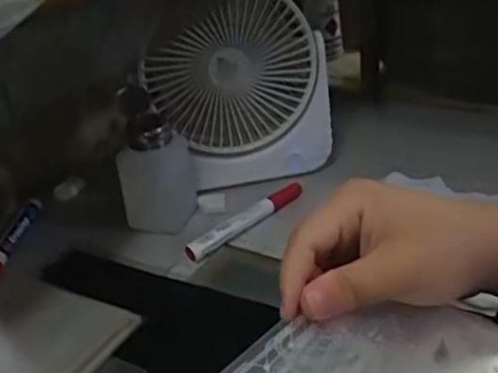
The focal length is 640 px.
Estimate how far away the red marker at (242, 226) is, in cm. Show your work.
Edge pixels: (187, 257), (300, 183)
True size parallel to the image plane ≈ 12.1 cm
Apparent size = √((300 - 187)² + (257 - 183)²) = 135 px
Distance from the camera = focal length × true size / apparent size = 640 × 12.1 / 135 = 57.4 cm
